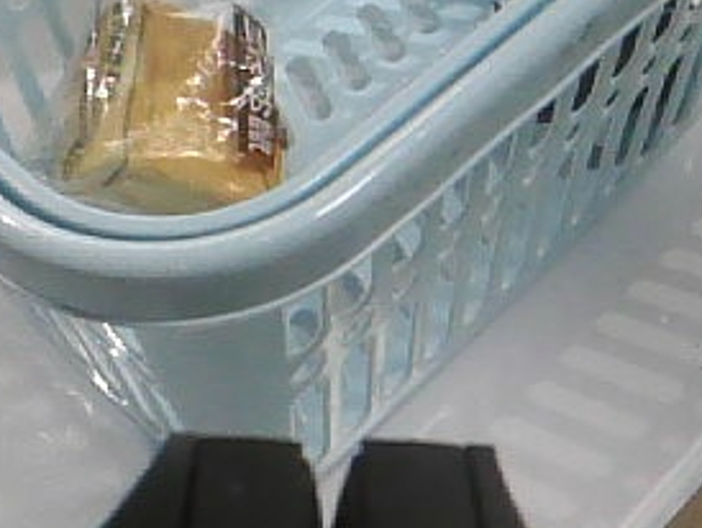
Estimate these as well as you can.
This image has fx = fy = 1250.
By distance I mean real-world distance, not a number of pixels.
Operator: How far is the spot at pixel (70, 365) to the spot at pixel (277, 262)? Use a full sentence.
Robot: Measured in 3D, the distance from the spot at pixel (70, 365) to the spot at pixel (277, 262) is 21.9 cm.
Operator: How far is the spot at pixel (119, 472) from where the picture was taken? Use a full sentence.
Robot: From where the picture was taken, the spot at pixel (119, 472) is about 42.5 cm away.
Operator: which one is more distant the spot at pixel (70, 365) or the spot at pixel (14, 173)
Use a full sentence.
Robot: Looking at the spot at pixel (70, 365) and the spot at pixel (14, 173), the one further back is the spot at pixel (70, 365).
Operator: What's the depth to the spot at pixel (29, 470)? Use a full sentence.
Robot: The camera sees the spot at pixel (29, 470) at a depth of 42.7 cm.
